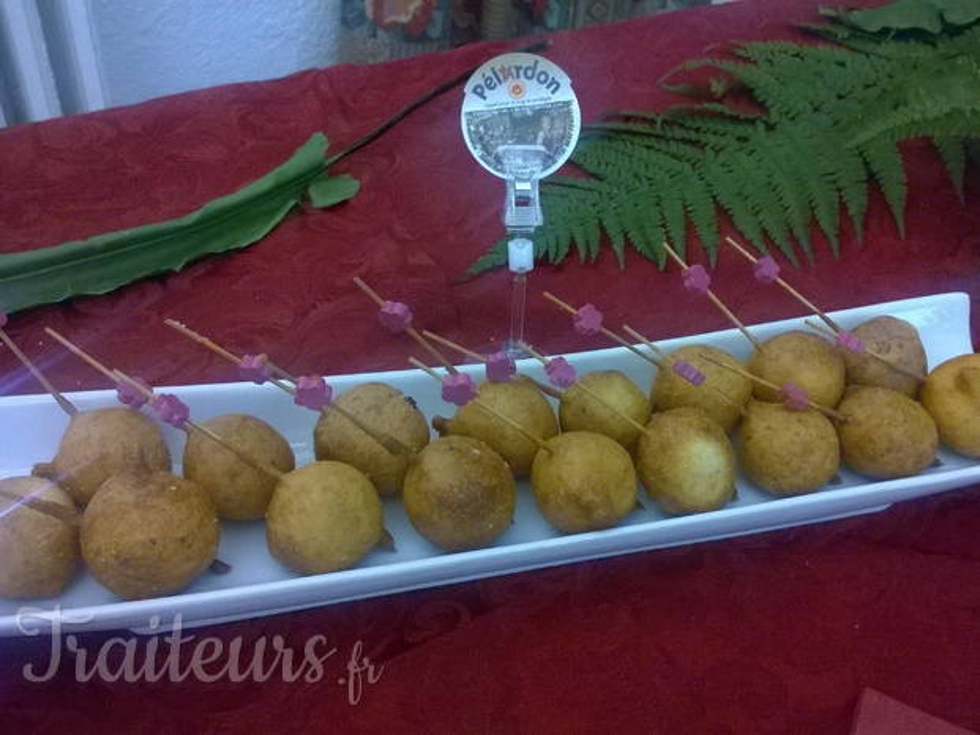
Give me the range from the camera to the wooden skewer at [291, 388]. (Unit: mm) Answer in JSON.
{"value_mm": 475}
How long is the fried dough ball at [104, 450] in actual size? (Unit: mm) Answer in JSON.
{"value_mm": 44}
